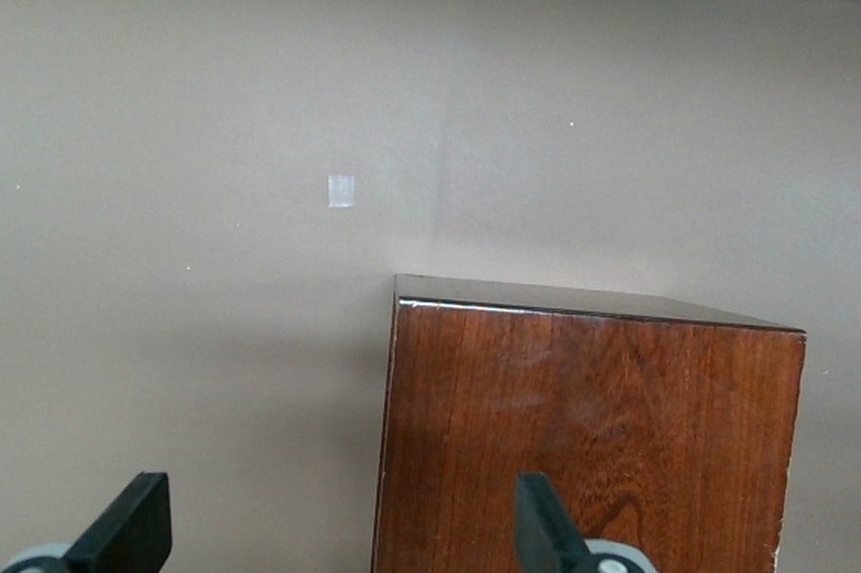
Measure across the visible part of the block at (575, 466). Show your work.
True span ~ 25.6 cm
Opposite edges: (381, 451), (784, 484)
Span in pixels = sqrt((784 - 381)**2 + (484 - 451)**2) = 404 px
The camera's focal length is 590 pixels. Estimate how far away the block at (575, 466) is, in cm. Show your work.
Distance = focal length * true span / span in pixels = 590 * 25.6 / 404 = 37.4 cm
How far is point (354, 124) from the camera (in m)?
0.56
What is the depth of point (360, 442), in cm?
58.1
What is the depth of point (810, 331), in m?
0.57
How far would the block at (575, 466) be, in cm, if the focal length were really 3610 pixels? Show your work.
Distance = focal length * true span / span in pixels = 3610 * 25.6 / 404 = 228.8 cm
